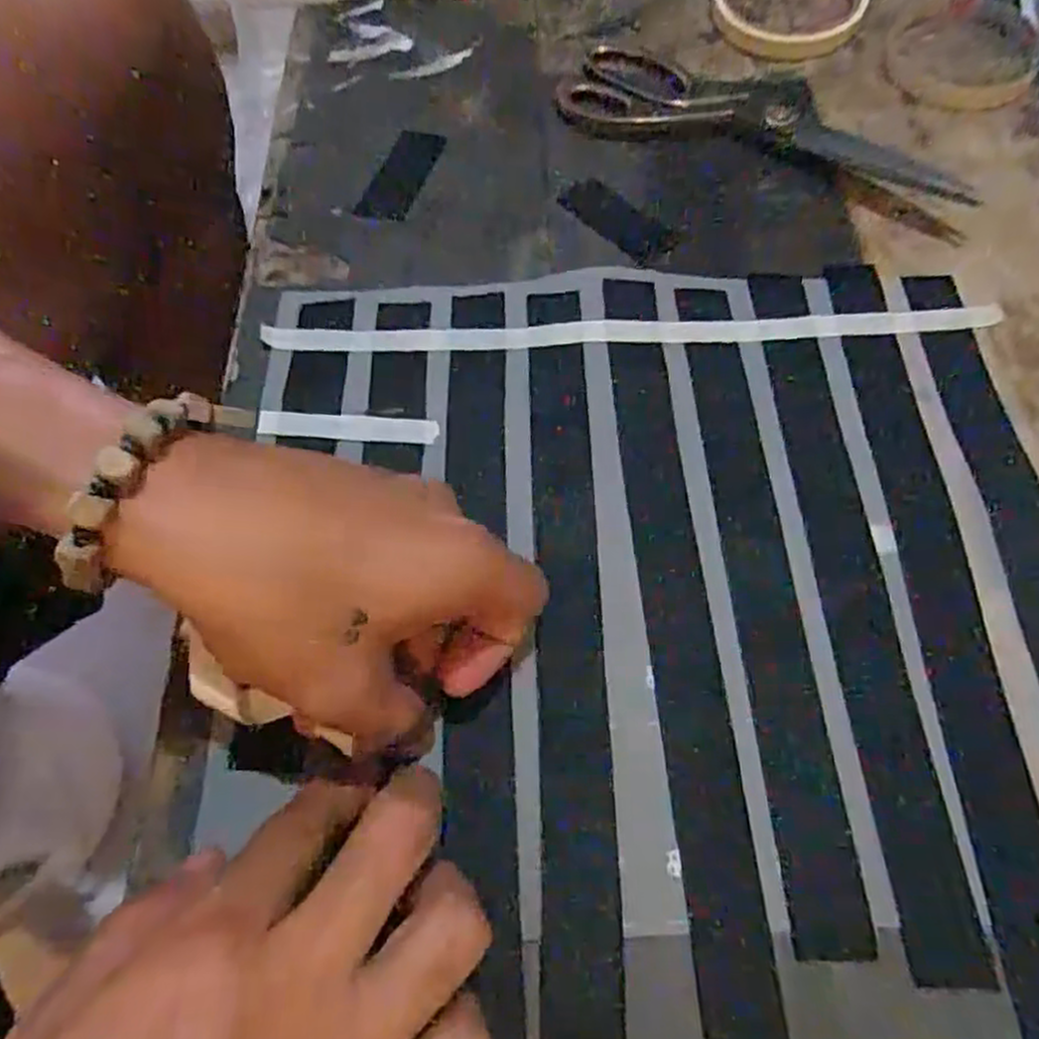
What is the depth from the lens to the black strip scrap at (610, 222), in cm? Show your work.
Edge pixels: (566, 187), (669, 254)
Physical size parallel to the image plane ~ 6.3 cm
Size in pixels = sqrt((669 - 566)**2 + (254 - 187)**2) = 123 px
Focal length ~ 770 px
Distance = focal length * physical size / size in pixels = 770 * 6.3 / 123 = 39.4 cm
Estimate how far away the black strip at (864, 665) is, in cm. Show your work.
Edge pixels: (779, 344), (955, 986)
Physical size parallel to the image plane ~ 26.7 cm
Size in pixels = sqrt((955 - 779)**2 + (986 - 344)**2) = 666 px
Distance = focal length * physical size / size in pixels = 770 * 26.7 / 666 = 30.9 cm
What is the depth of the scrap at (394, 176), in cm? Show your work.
Edge pixels: (428, 132), (374, 220)
Physical size parallel to the image plane ~ 5.6 cm
Size in pixels = sqrt((428 - 374)**2 + (220 - 132)**2) = 103 px
Distance = focal length * physical size / size in pixels = 770 * 5.6 / 103 = 41.9 cm
